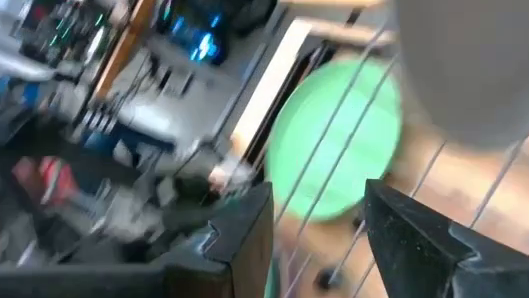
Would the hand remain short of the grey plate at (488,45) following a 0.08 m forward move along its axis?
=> yes
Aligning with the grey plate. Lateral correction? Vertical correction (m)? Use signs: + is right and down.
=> 0.118, -0.041
